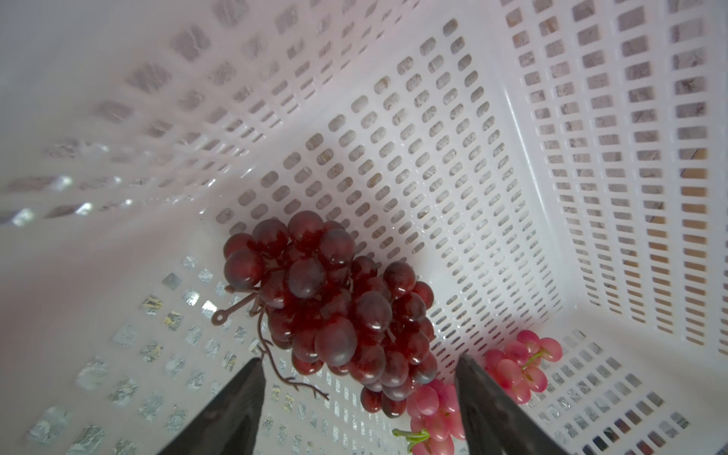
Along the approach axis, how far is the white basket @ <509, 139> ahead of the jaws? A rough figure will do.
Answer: 11 centimetres
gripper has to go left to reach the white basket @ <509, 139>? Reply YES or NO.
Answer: NO
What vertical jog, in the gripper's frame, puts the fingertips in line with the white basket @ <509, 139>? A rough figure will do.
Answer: 6 centimetres up
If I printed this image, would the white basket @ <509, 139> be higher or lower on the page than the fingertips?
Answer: higher
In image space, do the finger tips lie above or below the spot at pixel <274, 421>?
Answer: above
